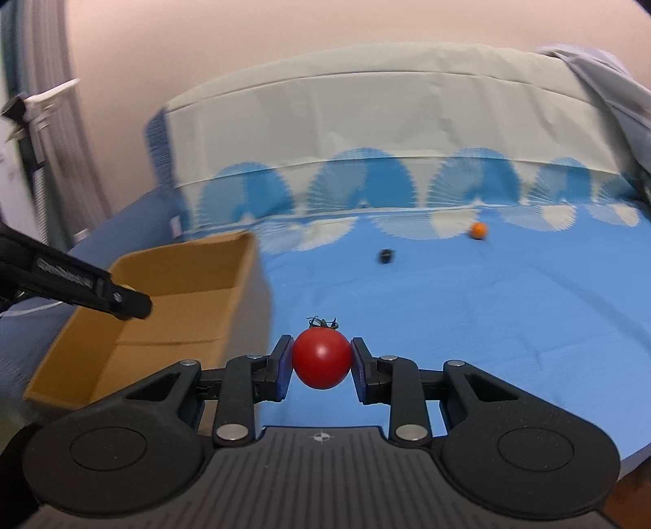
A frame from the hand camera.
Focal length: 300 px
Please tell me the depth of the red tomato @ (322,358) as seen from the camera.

~124 mm

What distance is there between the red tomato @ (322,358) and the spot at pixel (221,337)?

~190 mm

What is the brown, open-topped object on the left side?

A cardboard box

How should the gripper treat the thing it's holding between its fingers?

Hold it gently so its soft skin doesn't get squashed or split.

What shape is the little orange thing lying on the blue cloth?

It is round, like a small ball.

